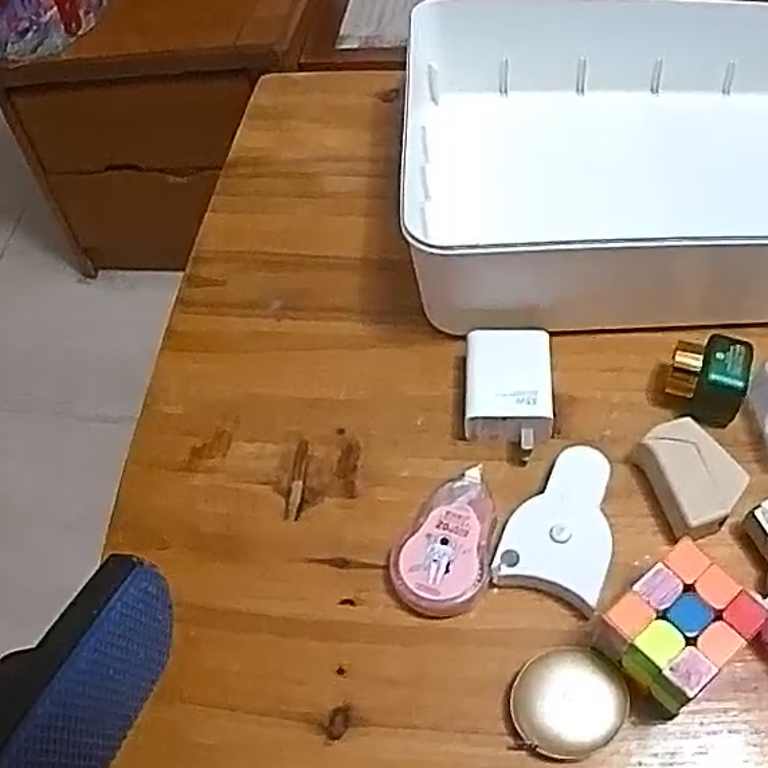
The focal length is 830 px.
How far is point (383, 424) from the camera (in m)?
0.44
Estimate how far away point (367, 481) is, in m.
0.42
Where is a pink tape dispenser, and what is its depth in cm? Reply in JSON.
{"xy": [435, 568], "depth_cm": 37.5}
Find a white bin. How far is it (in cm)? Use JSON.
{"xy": [607, 163], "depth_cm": 56.4}
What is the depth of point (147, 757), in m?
0.32
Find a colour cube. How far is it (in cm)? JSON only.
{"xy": [689, 616], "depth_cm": 32.7}
